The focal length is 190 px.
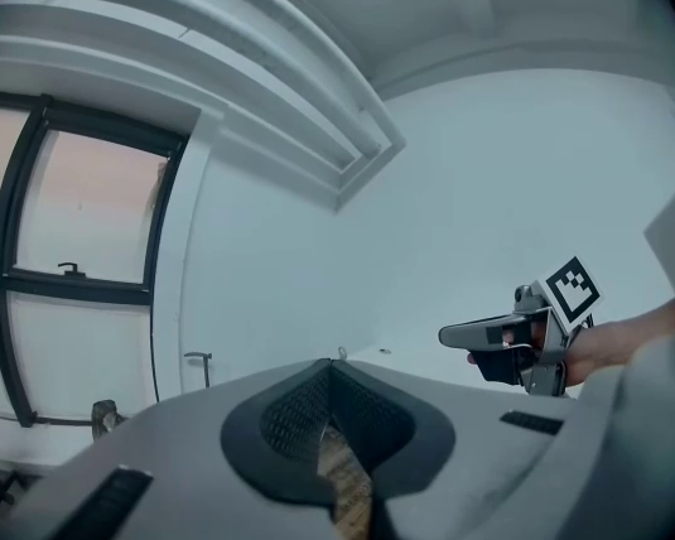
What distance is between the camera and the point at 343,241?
1346 mm

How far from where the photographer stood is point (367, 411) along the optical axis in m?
0.08

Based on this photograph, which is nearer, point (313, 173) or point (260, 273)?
point (260, 273)

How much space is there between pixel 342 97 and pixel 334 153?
20.41 inches

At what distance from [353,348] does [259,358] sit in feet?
1.94

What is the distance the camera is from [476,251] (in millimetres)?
827

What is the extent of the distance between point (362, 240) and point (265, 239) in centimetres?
61.8

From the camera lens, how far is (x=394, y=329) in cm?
104.7

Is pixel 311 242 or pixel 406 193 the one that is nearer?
pixel 406 193

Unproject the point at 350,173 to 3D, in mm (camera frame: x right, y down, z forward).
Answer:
(101, -748, 1380)

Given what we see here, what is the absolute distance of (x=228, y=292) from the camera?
2.823ft

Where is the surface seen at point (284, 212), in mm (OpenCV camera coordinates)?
(-313, -341, 1076)

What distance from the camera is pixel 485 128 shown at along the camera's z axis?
31.40 inches

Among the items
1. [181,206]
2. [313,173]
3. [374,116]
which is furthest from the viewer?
[313,173]

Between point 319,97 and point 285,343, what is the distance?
1434mm

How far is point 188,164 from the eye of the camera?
621mm

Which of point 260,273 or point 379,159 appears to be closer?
point 260,273

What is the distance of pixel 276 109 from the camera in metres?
0.88

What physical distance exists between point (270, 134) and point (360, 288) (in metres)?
1.10

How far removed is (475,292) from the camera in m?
0.81

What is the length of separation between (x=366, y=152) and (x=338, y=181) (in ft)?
1.04

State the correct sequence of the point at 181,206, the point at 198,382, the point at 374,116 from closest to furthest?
the point at 181,206, the point at 198,382, the point at 374,116

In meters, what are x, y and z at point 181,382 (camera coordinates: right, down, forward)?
(-0.716, 0.528, 0.651)
